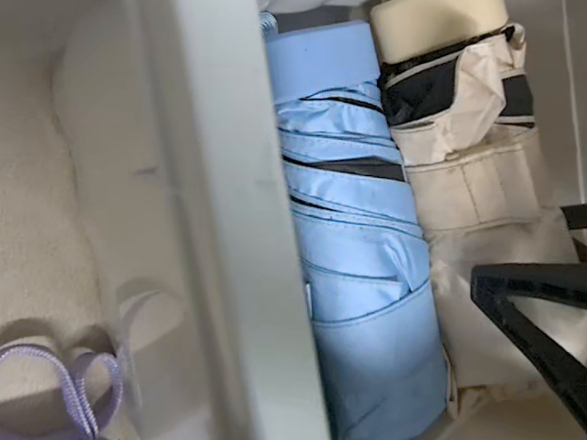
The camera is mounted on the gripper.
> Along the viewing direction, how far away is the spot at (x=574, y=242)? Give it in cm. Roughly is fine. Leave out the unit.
25
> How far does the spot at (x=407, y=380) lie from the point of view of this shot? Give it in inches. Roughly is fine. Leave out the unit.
9
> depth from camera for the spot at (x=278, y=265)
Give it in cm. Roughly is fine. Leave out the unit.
8
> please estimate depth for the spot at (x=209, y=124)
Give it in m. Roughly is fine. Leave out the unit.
0.07
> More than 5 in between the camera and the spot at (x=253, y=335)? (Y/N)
N
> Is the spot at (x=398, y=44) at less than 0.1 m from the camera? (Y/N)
N
